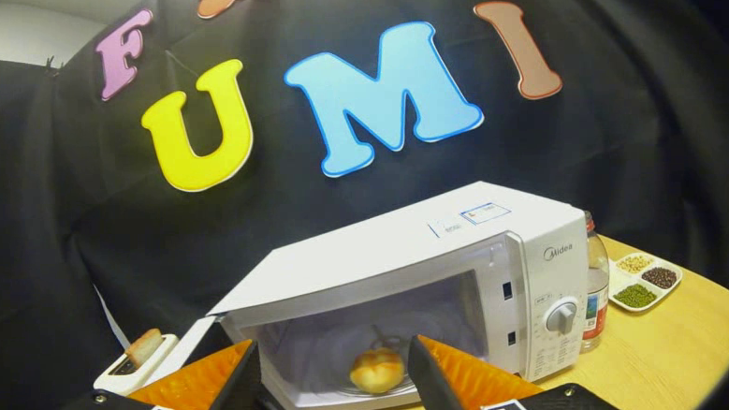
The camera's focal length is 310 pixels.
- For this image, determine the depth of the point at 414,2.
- 545 mm.
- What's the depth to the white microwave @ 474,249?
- 246 mm.
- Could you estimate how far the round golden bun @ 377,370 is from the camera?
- 308 mm.
